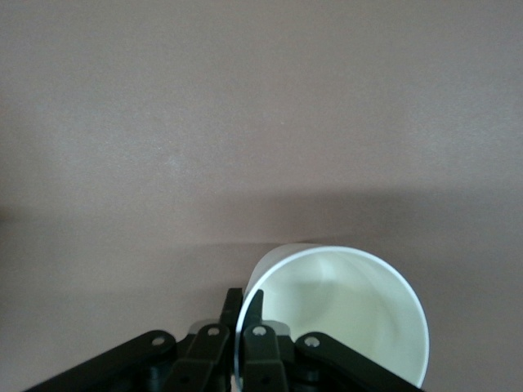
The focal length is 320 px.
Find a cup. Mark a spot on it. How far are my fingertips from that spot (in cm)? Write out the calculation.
Where the fingertips would meet: at (244, 319), depth ≈ 16.4 cm
Cup: at (340, 291), depth ≈ 19.9 cm
Ahead = object depth - fingertip depth = 19.9 - 16.4 = 3.5 cm
Right of the fingertips ≈ 5.8 cm
Down from the fingertips ≈ -0.4 cm
Total distance = √(ahead² + right² + down²) = √(3.5² + 5.8² + (-0.4)²) = 6.8 cm
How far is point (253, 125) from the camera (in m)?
0.21
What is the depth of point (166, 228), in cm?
21.0
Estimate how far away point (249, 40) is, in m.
0.20
